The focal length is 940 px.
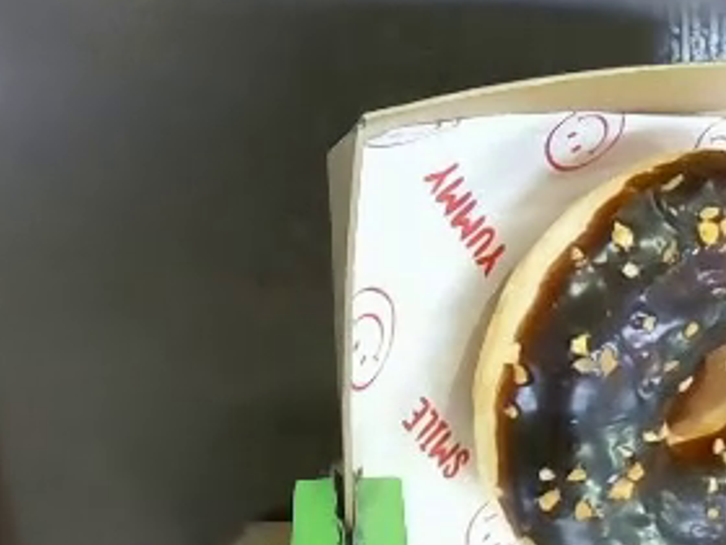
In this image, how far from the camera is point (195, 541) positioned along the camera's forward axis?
11.42 inches

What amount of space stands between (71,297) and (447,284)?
148 millimetres

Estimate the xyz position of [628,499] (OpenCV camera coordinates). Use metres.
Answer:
(0.046, 0.040, 0.156)

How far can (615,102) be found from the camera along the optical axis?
15.5 centimetres

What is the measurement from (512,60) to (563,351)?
11.9cm

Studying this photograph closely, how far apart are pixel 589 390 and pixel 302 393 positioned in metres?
0.137

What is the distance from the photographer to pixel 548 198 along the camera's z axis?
0.156 m

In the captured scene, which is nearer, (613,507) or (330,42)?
(613,507)

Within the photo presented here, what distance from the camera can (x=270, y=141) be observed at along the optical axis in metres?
0.251

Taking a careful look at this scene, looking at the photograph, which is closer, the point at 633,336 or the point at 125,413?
the point at 633,336

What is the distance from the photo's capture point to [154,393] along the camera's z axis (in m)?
0.273

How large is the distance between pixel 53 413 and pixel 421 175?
175 millimetres

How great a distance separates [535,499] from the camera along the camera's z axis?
153 millimetres

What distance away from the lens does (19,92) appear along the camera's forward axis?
0.245 meters

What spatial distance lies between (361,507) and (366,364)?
28mm

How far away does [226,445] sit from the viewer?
0.915 ft

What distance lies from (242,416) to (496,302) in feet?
0.454

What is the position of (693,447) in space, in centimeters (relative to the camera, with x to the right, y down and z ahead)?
(5.9, 3.2, 16.0)

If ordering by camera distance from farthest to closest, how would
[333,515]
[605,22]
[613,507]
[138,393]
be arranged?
[138,393] > [605,22] > [613,507] > [333,515]

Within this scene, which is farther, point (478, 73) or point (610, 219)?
point (478, 73)

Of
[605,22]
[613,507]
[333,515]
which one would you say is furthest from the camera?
[605,22]

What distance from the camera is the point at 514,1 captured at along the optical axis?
0.239 metres

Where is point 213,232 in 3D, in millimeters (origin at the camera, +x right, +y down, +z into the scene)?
(-41, -11, 258)
